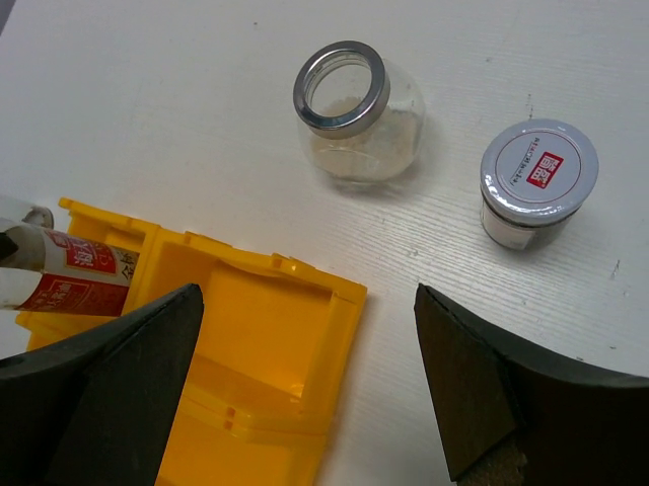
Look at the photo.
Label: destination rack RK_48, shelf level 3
What's the camera's distance to point <529, 357> in inches?
=> 3.2
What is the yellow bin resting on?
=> A white tabletop
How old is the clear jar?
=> The photo doesn't show how old the jar is, so I can't tell.
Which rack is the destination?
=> RK_48
between point <202, 289> and the silver-lidded jar at <537, 172> which is further from camera
=> point <202, 289>
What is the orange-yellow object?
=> It is an open plastic bin.
Depth to point <227, 23>, please. (Unit: inches)
=> 18.5
